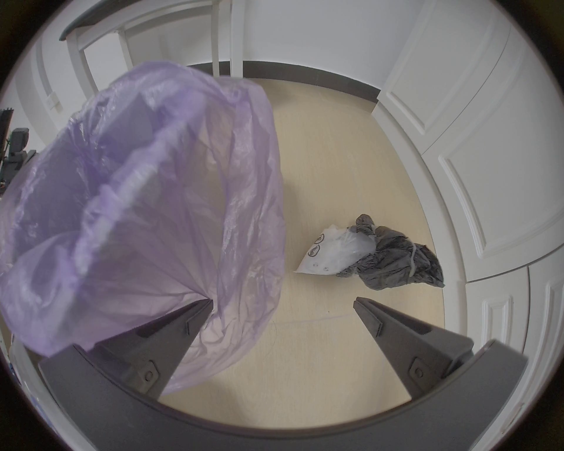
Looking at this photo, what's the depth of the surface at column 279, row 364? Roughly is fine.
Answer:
20 centimetres
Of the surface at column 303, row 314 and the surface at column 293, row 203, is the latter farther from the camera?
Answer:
yep
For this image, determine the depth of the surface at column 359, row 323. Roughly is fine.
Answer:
24 centimetres
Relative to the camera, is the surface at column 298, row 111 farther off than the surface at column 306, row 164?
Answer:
yep
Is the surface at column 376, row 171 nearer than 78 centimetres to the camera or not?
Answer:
yep
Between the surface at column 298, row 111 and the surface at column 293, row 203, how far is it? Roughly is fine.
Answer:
40 centimetres
